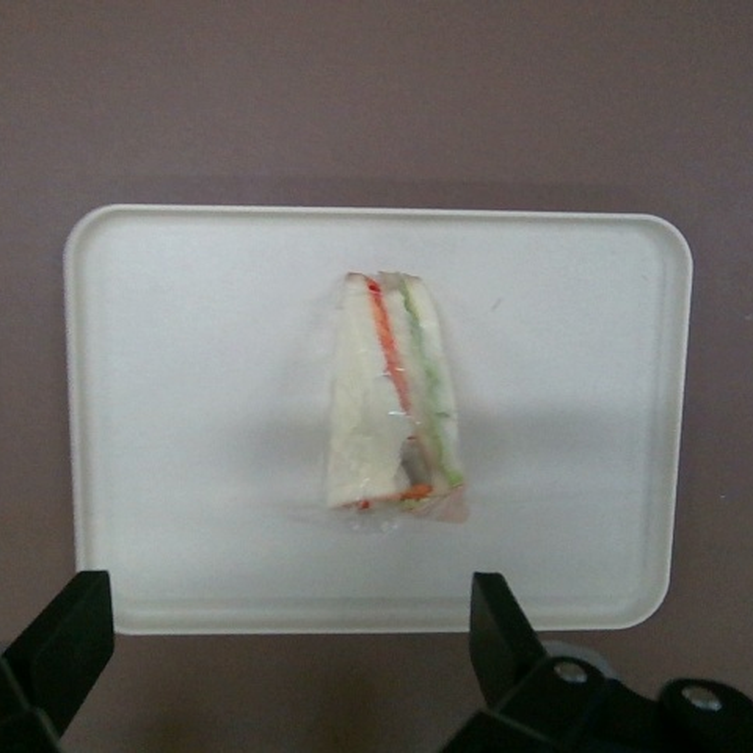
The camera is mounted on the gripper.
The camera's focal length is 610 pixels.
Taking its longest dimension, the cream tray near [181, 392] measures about thirty-eight centimetres.
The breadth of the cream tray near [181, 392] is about twenty-seven centimetres.
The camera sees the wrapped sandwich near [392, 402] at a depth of thirty-six centimetres.
